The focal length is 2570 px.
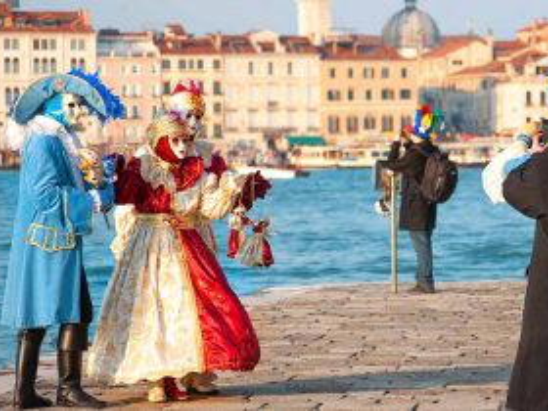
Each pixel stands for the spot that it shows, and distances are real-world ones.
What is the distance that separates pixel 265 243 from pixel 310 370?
878mm

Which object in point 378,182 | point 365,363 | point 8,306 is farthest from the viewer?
point 378,182

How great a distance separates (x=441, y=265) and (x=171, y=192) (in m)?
19.9

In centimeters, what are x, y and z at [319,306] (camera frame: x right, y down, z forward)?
(29, 63, 1602)

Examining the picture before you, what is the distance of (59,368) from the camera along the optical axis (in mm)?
10103

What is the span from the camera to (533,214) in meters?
7.47

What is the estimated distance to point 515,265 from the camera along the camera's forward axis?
2996cm

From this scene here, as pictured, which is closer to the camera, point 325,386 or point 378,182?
point 325,386

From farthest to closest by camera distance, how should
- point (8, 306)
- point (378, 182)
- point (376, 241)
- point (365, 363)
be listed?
point (376, 241) → point (378, 182) → point (365, 363) → point (8, 306)

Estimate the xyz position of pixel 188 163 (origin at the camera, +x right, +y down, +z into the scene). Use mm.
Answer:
(-344, -170, 10414)

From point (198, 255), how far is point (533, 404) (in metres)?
2.92

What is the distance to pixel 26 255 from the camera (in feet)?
32.7

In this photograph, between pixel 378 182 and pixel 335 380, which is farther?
pixel 378 182

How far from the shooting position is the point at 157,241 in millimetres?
10193

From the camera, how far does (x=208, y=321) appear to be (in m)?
10.1

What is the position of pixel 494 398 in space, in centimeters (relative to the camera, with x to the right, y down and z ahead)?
(87, 77, 1016)

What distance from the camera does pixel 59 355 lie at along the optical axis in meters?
10.1

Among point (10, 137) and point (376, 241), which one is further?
point (376, 241)

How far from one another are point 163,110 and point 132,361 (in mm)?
1150

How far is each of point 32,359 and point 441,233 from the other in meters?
36.6

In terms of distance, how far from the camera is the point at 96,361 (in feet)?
33.0

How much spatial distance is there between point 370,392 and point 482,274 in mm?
16395

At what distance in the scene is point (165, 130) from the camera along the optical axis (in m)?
10.4
